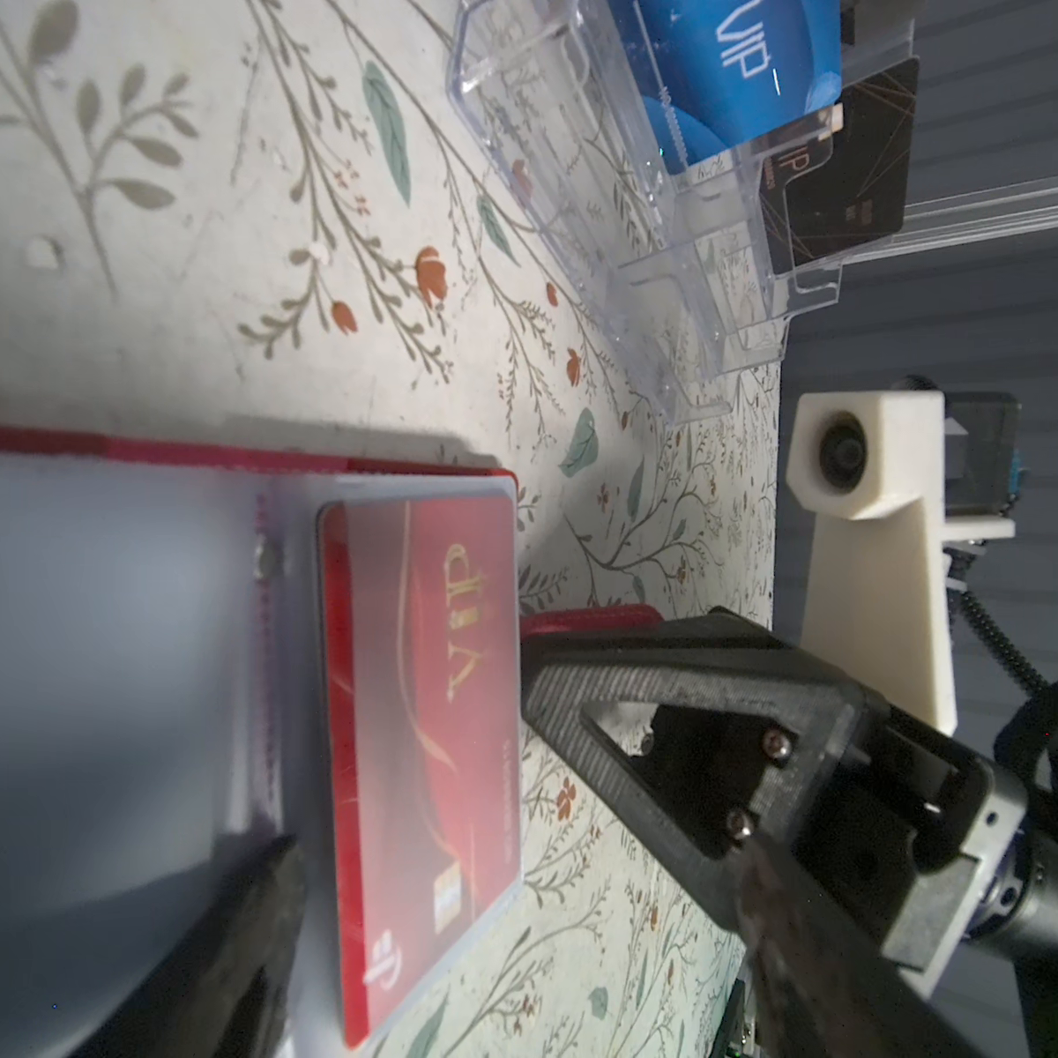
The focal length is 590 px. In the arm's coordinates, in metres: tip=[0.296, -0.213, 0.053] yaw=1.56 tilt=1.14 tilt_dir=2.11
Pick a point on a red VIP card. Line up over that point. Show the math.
Red VIP card: pixel (420, 560)
Where the gripper would land: (416, 836)
Offset right in the image ≈ 0.000 m
Offset up in the image ≈ 0.046 m
Image right, in the arm's axes = (cos(yaw), sin(yaw)) = (cos(1.56), sin(1.56)) = (0.011, 1.000)
Image up, in the arm's axes = (-sin(yaw), cos(yaw)) = (-1.000, 0.011)
Move = offset right × image right + offset up × image up = 0.000 × (0.011, 1.000) + 0.046 × (-1.000, 0.011) = (-0.046, 0.001) m
Target = tip + move = (0.296, -0.213) + (-0.046, 0.001) = (0.250, -0.212) m
Distance to move = √((-0.046)² + 0.001²) = 0.046 m
Already lined up (within 0.02 m)? 0.046 ≥ 0.02, so no
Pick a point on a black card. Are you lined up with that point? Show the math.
Black card: pixel (830, 207)
Where the gripper would land: (416, 836)
Offset right in the image ≈ 0.187 m
Offset up in the image ≈ 0.176 m
Image right, in the arm's axes = (cos(yaw), sin(yaw)) = (cos(1.56), sin(1.56)) = (0.011, 1.000)
Image up, in the arm's axes = (-sin(yaw), cos(yaw)) = (-1.000, 0.011)
Move = offset right × image right + offset up × image up = 0.187 × (0.011, 1.000) + 0.176 × (-1.000, 0.011) = (-0.174, 0.189) m
Target = tip + move = (0.296, -0.213) + (-0.174, 0.189) = (0.122, -0.024) m
Distance to move = √((-0.174)² + 0.189²) = 0.257 m
Lined up (within 0.02 m)? 0.257 ≥ 0.02, so no
